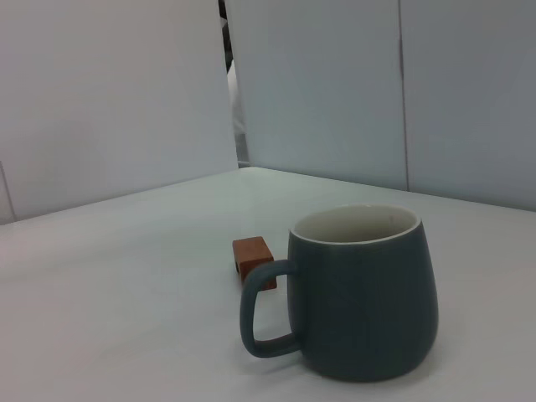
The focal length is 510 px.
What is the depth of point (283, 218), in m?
0.646
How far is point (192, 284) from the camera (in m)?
0.468
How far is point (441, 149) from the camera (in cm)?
63.7
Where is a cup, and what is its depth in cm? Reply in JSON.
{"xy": [358, 265], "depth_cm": 27.3}
